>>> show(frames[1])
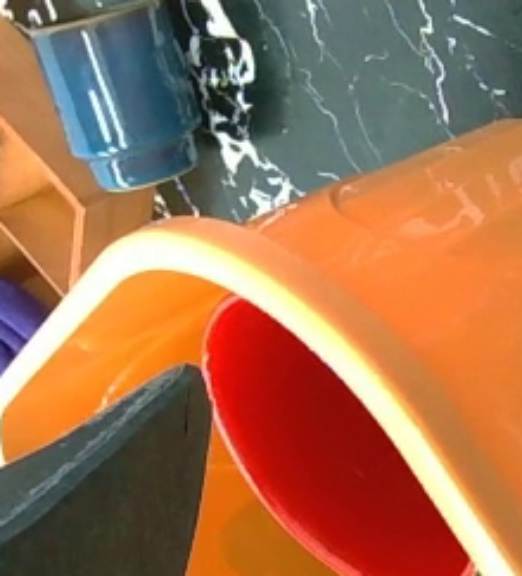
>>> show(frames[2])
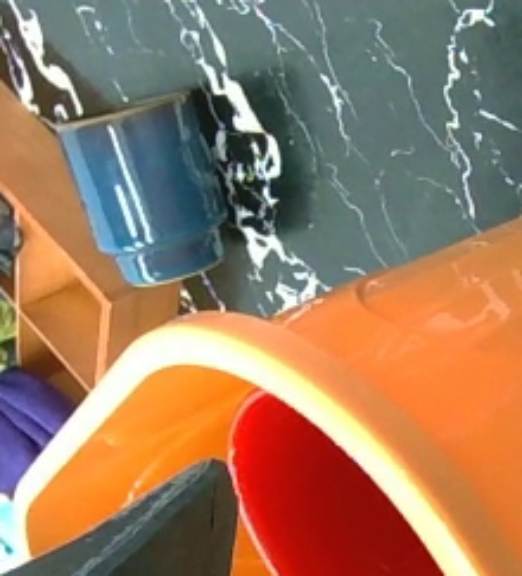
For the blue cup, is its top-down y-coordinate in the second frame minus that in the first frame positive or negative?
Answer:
positive
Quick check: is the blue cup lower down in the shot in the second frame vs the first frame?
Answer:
yes
